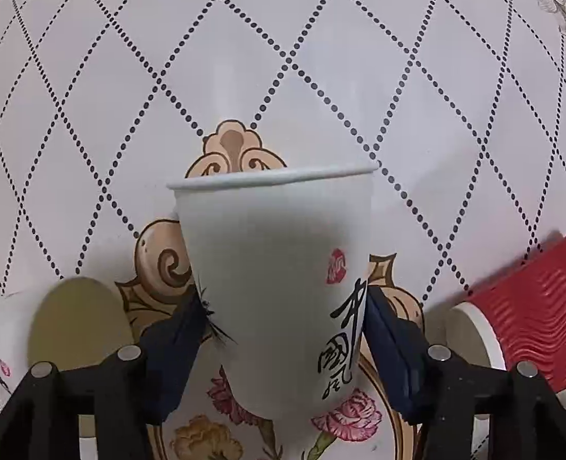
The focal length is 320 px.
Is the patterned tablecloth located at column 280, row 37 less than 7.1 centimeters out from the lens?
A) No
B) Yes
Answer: A
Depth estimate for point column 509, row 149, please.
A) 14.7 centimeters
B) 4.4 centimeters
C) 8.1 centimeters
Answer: A
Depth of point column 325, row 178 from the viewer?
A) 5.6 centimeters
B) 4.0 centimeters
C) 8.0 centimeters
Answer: C
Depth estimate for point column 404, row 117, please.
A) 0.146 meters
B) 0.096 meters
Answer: A
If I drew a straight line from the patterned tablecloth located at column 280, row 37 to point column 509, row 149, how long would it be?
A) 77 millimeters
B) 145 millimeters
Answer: B
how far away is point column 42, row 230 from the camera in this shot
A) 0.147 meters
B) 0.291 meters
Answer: A
